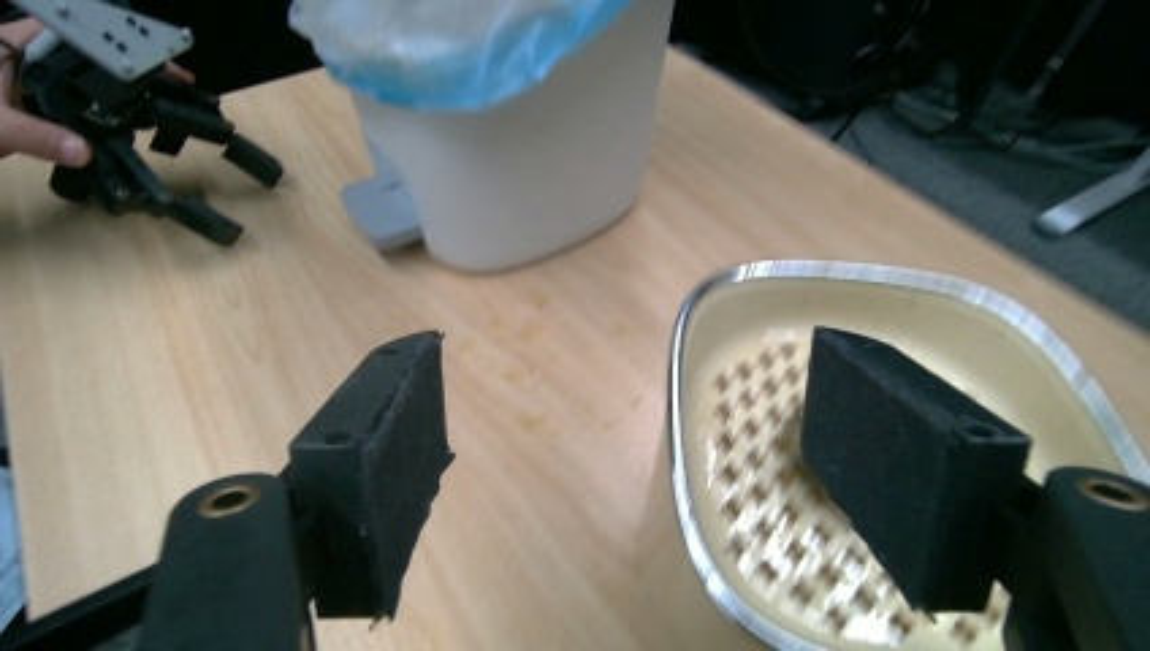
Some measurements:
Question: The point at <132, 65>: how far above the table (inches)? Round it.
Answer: 5

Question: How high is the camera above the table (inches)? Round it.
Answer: 12

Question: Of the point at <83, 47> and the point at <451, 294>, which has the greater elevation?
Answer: point at <83, 47>

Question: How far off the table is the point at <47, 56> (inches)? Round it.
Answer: 5

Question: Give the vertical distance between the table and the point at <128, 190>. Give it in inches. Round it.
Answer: 2

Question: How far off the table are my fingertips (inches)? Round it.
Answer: 8

